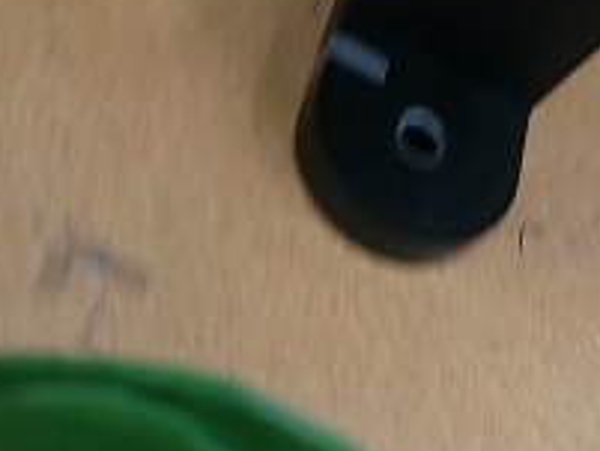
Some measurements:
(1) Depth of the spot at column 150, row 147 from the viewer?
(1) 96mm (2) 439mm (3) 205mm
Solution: 2
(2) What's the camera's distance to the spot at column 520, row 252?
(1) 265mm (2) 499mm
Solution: 2
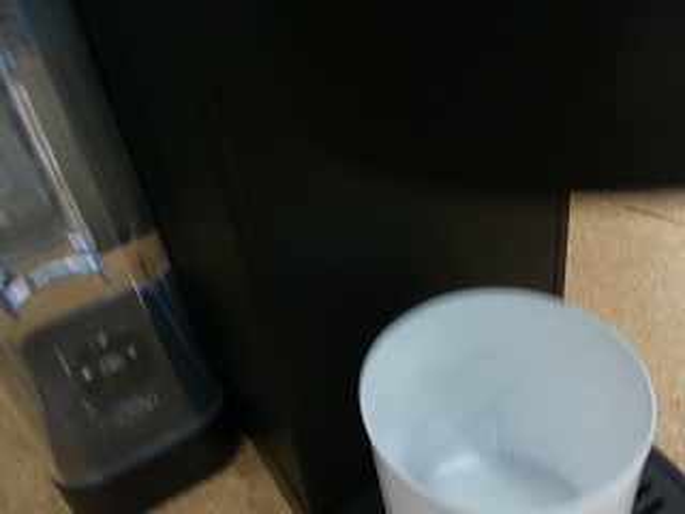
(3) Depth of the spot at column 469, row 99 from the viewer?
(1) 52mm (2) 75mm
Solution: 2
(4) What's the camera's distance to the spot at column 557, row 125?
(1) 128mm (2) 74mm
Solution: 2
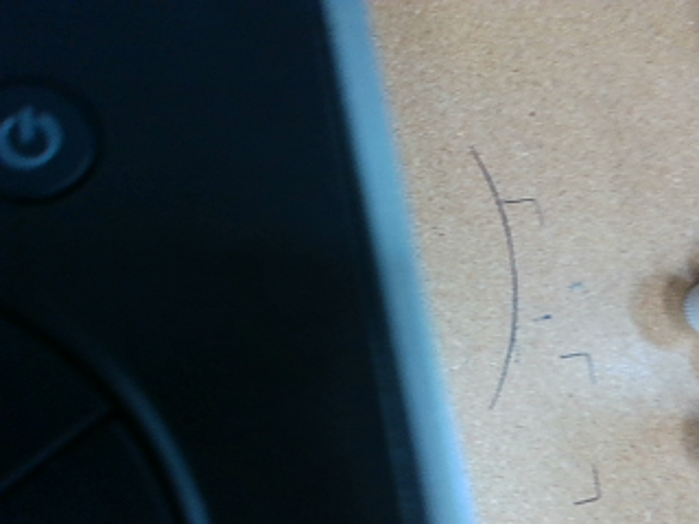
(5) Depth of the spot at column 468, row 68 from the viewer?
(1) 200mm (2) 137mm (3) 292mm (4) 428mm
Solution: 4
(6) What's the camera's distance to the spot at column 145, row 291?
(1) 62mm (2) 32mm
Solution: 1
